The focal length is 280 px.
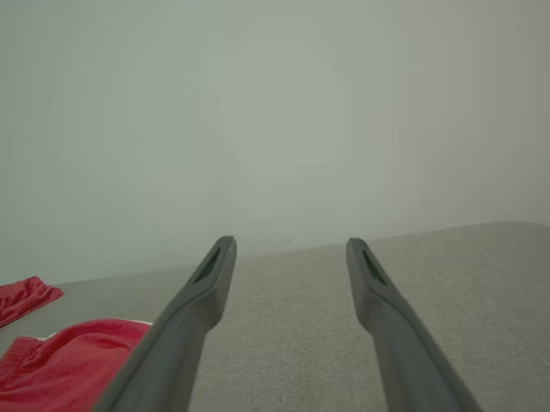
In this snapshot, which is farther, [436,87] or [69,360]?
[436,87]

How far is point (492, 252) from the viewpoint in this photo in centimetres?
32.2

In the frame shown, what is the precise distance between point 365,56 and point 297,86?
14.9 centimetres

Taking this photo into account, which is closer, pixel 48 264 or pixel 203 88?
pixel 203 88

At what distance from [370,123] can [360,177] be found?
11.8 cm

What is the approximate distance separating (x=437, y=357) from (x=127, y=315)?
1.354 ft

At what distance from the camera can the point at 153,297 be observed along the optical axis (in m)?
0.41

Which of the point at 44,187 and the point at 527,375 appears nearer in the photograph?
the point at 527,375

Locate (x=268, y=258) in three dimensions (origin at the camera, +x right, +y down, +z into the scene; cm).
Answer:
(-1.1, 8.6, 45.3)

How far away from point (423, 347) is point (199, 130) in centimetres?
69.2

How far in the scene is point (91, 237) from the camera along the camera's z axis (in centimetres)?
83.0

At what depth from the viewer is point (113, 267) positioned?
851 millimetres

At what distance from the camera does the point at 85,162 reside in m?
0.76

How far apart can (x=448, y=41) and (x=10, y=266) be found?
1.35 meters

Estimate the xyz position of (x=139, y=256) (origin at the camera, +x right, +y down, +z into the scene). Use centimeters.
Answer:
(-38.6, 14.5, 82.2)

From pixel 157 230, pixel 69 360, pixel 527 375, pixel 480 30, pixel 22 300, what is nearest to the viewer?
pixel 527 375

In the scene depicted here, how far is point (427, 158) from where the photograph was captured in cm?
61.7

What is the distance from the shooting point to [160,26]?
0.64 metres

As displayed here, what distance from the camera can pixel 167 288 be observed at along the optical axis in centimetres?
43.2

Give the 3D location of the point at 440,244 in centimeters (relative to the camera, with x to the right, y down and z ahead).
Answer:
(22.7, 5.2, 36.7)

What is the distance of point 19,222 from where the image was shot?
0.85 metres

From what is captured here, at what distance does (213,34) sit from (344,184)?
0.43 m

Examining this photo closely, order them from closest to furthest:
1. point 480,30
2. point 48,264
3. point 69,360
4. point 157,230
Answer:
point 69,360 < point 480,30 < point 157,230 < point 48,264
